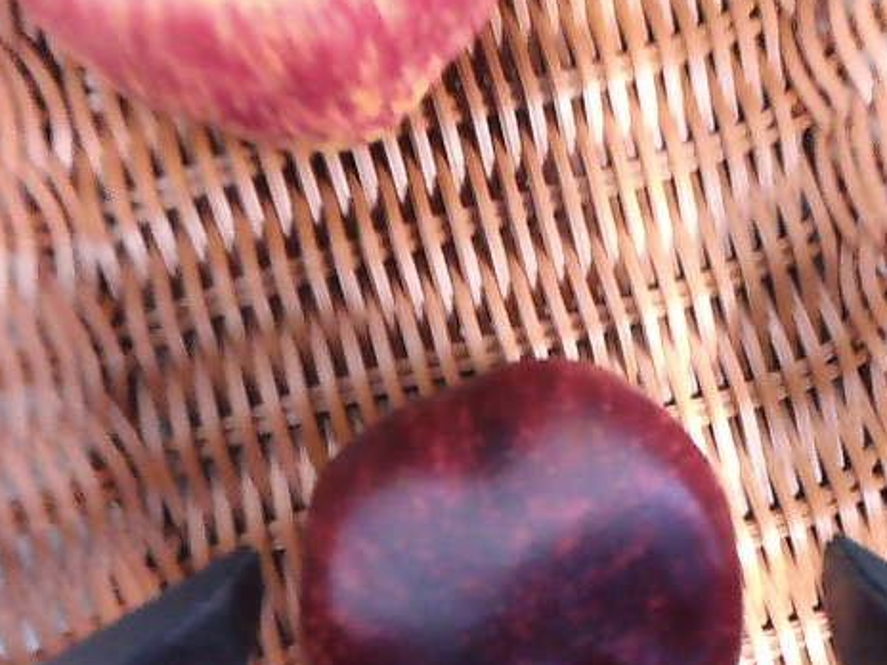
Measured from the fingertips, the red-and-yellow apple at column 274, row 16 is 7.9 centimetres away.
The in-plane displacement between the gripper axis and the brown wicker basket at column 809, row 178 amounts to 4.8 centimetres to the right and 4.5 centimetres up.
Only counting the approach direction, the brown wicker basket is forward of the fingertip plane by 5.8 centimetres.
